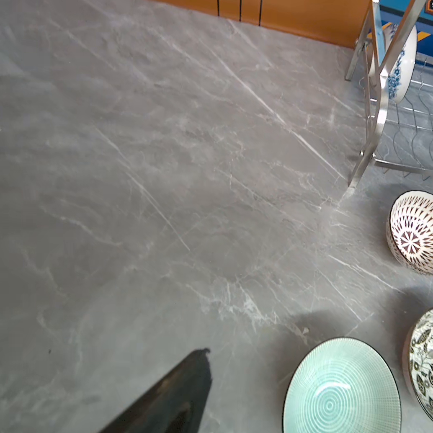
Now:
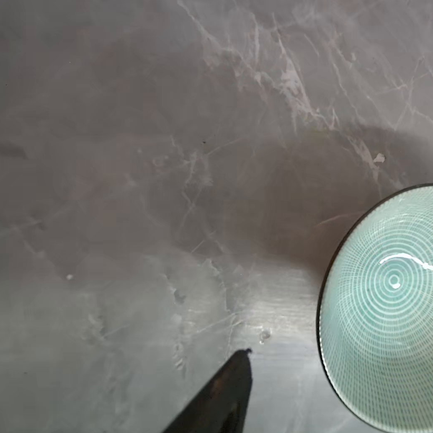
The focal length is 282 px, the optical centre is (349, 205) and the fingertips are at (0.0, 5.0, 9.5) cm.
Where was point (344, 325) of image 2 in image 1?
out of view
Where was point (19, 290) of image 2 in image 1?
out of view
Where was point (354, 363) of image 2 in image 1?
out of view
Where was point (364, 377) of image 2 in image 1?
out of view
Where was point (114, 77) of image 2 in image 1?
[153, 336]
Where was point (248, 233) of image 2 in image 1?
[235, 405]
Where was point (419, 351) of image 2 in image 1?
out of view
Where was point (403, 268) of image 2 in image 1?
[333, 395]
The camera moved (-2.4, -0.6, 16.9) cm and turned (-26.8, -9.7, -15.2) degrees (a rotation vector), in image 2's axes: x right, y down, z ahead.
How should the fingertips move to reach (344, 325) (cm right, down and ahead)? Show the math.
Match in image 1: out of view, so can't triangulate
Depth by eye ≈ 15.6 cm
Right of the camera ≈ -0.2 cm
Down from the camera ≈ 6.2 cm
From the fingertips = (right, down, depth) − fingertips = (-0.2, 6.2, 15.6) − (0.0, 5.0, 9.5) = (-0.2, 1.2, 6.1) cm
Between the fingers? no
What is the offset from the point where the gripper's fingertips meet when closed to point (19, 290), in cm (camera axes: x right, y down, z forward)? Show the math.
Match in image 1: out of view, so can't triangulate
Depth by eye ≈ 14.0 cm
Right of the camera ≈ -16.4 cm
Down from the camera ≈ 4.0 cm
From the fingertips = (right, down, depth) − fingertips = (-16.4, 4.0, 14.0) − (0.0, 5.0, 9.5) = (-16.4, -1.0, 4.5) cm
Between the fingers? no
